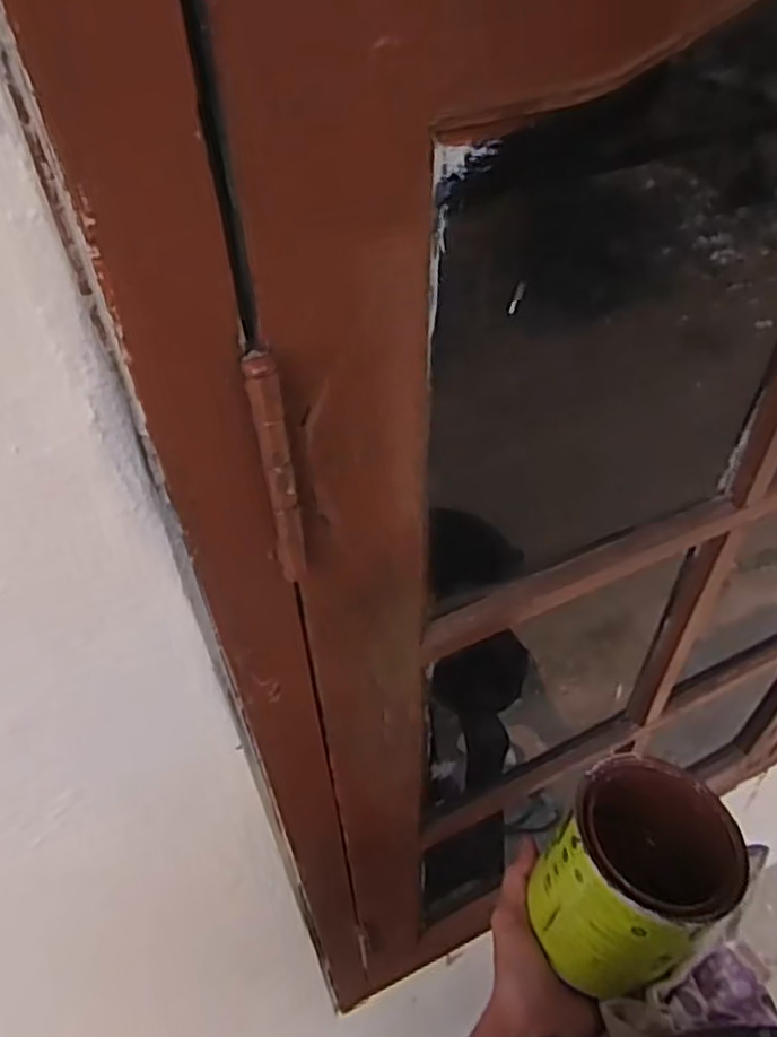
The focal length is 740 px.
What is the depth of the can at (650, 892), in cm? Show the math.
Edges: (713, 792), (549, 963)
Real span ~ 15.2 cm
Apparent span = sqrt((713 - 549)**2 + (963 - 792)**2) = 237 px
Distance = focal length * real span / apparent span = 740 * 15.2 / 237 = 47.5 cm
